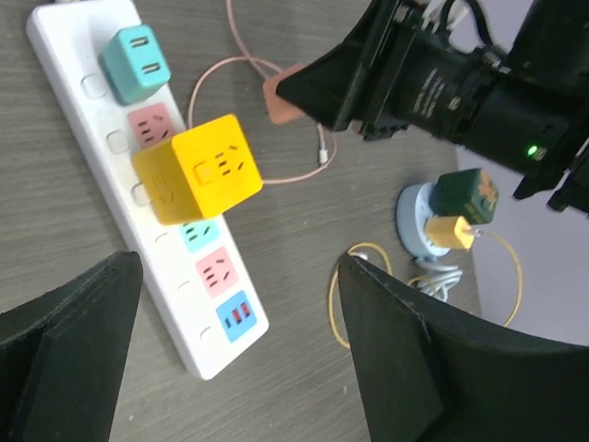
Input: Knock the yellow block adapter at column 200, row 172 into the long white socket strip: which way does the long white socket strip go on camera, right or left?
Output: left
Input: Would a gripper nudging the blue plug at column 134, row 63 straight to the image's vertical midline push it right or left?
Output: right
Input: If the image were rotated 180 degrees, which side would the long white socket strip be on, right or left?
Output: right
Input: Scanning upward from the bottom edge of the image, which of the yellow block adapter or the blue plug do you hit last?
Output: the blue plug
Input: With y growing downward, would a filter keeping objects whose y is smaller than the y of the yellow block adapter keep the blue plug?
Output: yes
